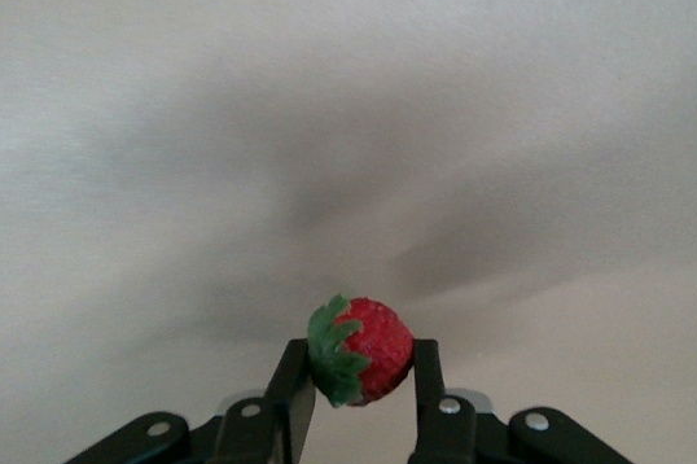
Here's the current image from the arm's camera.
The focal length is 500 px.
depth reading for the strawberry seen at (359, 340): 14.2 centimetres
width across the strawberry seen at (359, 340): 3.0 centimetres
